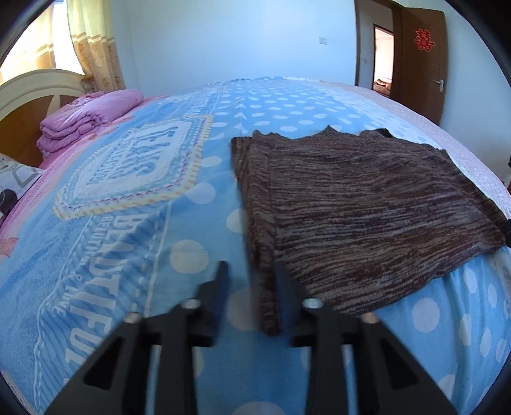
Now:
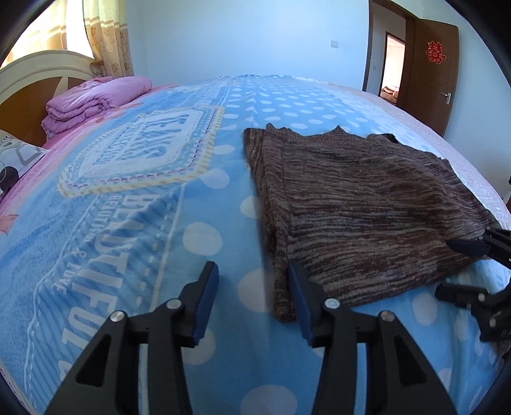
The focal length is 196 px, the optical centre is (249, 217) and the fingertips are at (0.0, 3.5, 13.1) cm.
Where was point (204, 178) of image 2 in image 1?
[190, 194]
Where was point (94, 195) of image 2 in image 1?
[88, 216]
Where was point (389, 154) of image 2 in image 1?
[382, 151]
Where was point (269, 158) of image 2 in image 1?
[255, 168]
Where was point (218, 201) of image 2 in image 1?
[204, 217]
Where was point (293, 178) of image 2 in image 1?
[280, 186]
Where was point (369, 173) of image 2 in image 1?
[362, 172]
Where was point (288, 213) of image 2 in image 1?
[274, 226]
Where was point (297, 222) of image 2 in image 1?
[283, 235]
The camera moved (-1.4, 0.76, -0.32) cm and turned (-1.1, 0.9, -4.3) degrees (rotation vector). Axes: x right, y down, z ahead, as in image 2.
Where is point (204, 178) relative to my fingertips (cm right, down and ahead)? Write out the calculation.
In image 1: (190, 194)
Lens distortion: too large to triangulate
Estimated depth ≈ 18.7 cm
Right of the camera ≈ -4.5 cm
Down from the camera ≈ -3.8 cm
Offset = (right, down, depth) − fingertips = (-4.5, -3.8, 18.7) − (0.0, 3.5, 13.1) = (-4.5, -7.3, 5.6) cm
If I closed now, would that point be between the fingertips? no
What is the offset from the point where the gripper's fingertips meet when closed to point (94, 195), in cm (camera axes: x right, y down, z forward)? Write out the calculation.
In image 1: (88, 216)
Lens distortion: too large to triangulate
Estimated depth ≈ 17.6 cm
Right of the camera ≈ -18.3 cm
Down from the camera ≈ -2.6 cm
Offset = (right, down, depth) − fingertips = (-18.3, -2.6, 17.6) − (0.0, 3.5, 13.1) = (-18.3, -6.1, 4.5) cm
If I closed now, would that point be between the fingertips? no
